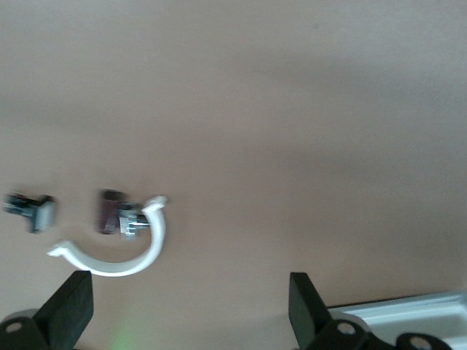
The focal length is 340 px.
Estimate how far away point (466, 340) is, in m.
0.497
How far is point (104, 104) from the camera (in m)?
0.439
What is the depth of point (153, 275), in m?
0.551
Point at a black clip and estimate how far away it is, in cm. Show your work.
Pixel: (30, 209)
Opposite edges: (28, 232), (30, 197)
Apparent size = sqrt((30 - 28)^2 + (232 - 197)^2) = 35 px
Real size: about 5.0 cm
Depth = focal length * real size / apparent size = 340 * 5.0 / 35 = 48.6 cm
